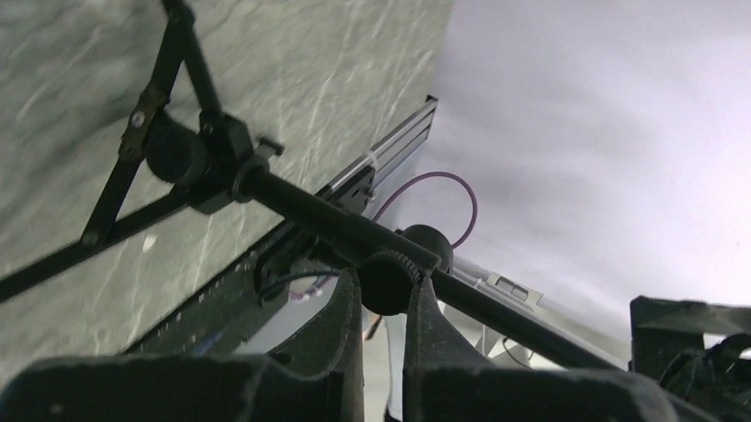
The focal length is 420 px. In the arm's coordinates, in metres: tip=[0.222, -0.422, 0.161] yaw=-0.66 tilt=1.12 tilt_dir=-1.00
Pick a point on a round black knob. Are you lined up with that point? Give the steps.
Round black knob: pixel (386, 280)
Where the gripper would land if lowered vertically: (191, 175)
Error right in the image ≈ -0.004 m
Error up in the image ≈ 0.016 m, ignoring height (the point only appears below the landing spot because of the viewpoint)
Image right, in the arm's axes = (cos(yaw), sin(yaw)) = (cos(-0.66), sin(-0.66)) = (0.790, -0.613)
Image up, in the arm's axes = (-sin(yaw), cos(yaw)) = (0.613, 0.790)
Move = error right · image right + error up · image up = -0.004 · (0.790, -0.613) + 0.016 · (0.613, 0.790) = (0.007, 0.015) m
New position = tip + move = (0.222, -0.422) + (0.007, 0.015) = (0.229, -0.407) m
Length of the move = √(0.007² + 0.015²) = 0.017 m
Lined up (within 0.02 m)? 0.017 < 0.02, so yes
